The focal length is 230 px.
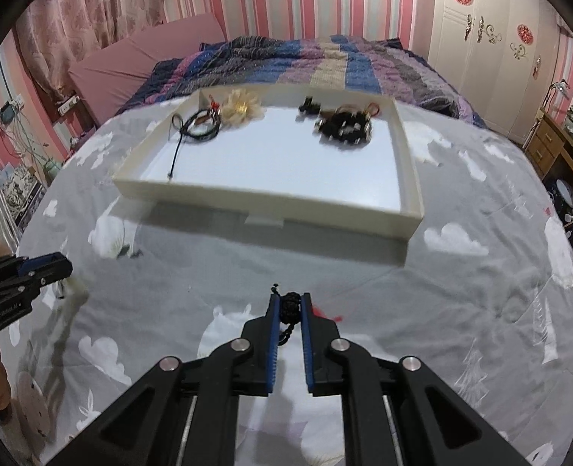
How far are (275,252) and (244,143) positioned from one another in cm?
16.4

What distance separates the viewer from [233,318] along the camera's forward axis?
0.529 ft

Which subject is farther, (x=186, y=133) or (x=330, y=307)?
(x=186, y=133)

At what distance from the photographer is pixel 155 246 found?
20.1 cm

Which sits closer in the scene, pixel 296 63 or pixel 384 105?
pixel 384 105

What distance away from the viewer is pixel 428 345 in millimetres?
137

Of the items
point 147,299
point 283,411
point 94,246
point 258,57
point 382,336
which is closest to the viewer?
point 283,411

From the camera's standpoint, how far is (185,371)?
0.061m

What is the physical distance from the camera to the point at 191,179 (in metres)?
0.248

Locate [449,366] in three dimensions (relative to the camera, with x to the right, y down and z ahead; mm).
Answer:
(125, 101, 124)

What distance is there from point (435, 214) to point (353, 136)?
0.132m

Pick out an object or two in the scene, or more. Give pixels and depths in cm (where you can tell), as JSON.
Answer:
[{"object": "tray", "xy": [273, 201], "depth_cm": 18.8}, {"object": "grey bedspread", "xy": [477, 294], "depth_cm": 15.3}, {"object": "striped quilt", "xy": [307, 58], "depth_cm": 117.7}, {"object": "white wardrobe", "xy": [485, 47]}, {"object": "red tassel", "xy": [317, 311]}, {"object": "black beaded bracelet", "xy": [290, 307]}]

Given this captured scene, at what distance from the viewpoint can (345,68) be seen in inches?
40.72

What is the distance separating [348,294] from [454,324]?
9.7cm

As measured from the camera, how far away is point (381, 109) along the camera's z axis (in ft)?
0.981

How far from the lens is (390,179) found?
23.1 centimetres

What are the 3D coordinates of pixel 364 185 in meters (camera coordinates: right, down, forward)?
(0.080, -0.049, 0.227)

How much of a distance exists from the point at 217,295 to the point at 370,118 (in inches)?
12.35
